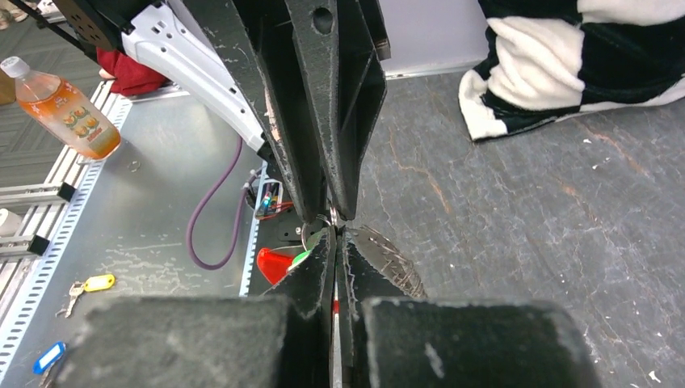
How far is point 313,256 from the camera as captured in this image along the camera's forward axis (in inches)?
4.21

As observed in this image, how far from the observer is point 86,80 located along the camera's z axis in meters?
2.254

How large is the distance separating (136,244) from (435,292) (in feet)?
1.549

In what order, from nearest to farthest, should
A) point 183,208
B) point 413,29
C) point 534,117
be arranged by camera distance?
point 534,117 < point 183,208 < point 413,29

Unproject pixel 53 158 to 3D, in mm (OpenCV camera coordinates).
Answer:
(-1629, -207, 1963)

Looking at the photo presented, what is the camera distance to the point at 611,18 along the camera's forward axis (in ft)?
1.359

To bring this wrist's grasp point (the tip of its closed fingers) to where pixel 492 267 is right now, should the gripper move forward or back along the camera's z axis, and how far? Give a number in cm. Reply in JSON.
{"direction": "forward", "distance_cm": 30.0}

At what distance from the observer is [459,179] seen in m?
0.524

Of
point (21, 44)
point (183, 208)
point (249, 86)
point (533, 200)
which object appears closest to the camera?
point (249, 86)

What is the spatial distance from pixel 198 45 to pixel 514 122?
0.462 meters

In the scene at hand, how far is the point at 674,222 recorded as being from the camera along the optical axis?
0.436 metres

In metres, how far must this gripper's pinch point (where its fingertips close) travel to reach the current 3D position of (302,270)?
0.055

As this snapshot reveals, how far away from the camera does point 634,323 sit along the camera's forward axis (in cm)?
38.9

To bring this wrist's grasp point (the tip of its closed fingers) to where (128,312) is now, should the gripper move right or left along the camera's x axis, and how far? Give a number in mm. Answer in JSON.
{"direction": "left", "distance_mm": 18}

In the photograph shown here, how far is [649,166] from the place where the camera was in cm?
47.9

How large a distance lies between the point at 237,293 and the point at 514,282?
370 millimetres

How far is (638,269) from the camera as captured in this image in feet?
1.366

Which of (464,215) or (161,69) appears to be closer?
(161,69)

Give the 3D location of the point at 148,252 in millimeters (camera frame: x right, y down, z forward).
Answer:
(-308, 92, 555)

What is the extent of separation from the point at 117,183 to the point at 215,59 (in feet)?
1.244

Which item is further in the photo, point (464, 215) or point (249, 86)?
point (464, 215)

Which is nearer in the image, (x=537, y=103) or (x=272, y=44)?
(x=272, y=44)

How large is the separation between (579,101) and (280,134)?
52.3cm

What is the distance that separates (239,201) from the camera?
1.873ft

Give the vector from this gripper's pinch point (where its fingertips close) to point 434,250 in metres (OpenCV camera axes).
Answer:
(0.129, 0.058, 0.326)

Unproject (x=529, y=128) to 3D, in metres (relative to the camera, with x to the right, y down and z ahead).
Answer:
(0.294, -0.103, 0.542)

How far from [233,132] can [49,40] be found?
118.22 inches
